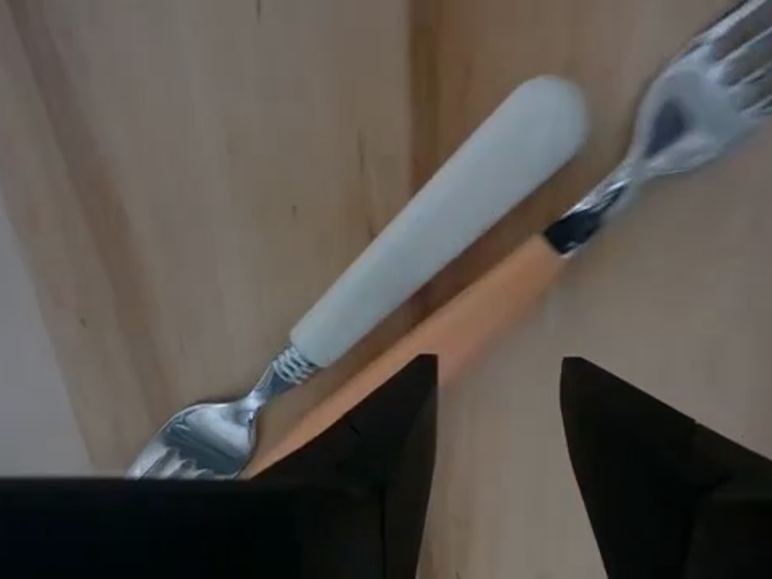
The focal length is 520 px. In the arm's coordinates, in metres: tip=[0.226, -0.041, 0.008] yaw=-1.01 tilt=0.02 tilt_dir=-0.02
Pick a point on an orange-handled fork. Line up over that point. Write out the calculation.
Orange-handled fork: at (499, 290)
Where the gripper would land: (501, 338)
Error right in the picture ~ -0.002 m
Error up in the picture ~ 0.016 m
Picture right, in the arm's axes = (cos(yaw), sin(yaw)) = (cos(-1.01), sin(-1.01)) = (0.532, -0.847)
Picture up, in the arm's axes = (-sin(yaw), cos(yaw)) = (0.847, 0.532)
Move = error right * picture right + error up * picture up = -0.002 * (0.532, -0.847) + 0.016 * (0.847, 0.532) = (0.012, 0.010) m
Target = tip + move = (0.226, -0.041) + (0.012, 0.010) = (0.238, -0.031) m
Distance to move = sqrt(0.012**2 + 0.010**2) = 0.016 m
Lined up before moving (within 0.02 m)? 0.016 < 0.02, so yes
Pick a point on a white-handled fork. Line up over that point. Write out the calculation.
White-handled fork: at (444, 227)
Where the gripper would land: (501, 338)
Error right in the picture ~ -0.014 m
Error up in the picture ~ 0.030 m
Picture right, in the arm's axes = (cos(yaw), sin(yaw)) = (cos(-1.01), sin(-1.01)) = (0.532, -0.847)
Picture up, in the arm's axes = (-sin(yaw), cos(yaw)) = (0.847, 0.532)
Move = error right * picture right + error up * picture up = -0.014 * (0.532, -0.847) + 0.030 * (0.847, 0.532) = (0.018, 0.028) m
Target = tip + move = (0.226, -0.041) + (0.018, 0.028) = (0.244, -0.013) m
Distance to move = sqrt(0.018**2 + 0.028**2) = 0.033 m
Lined up before moving (within 0.02 m)? 0.033 >= 0.02, so no
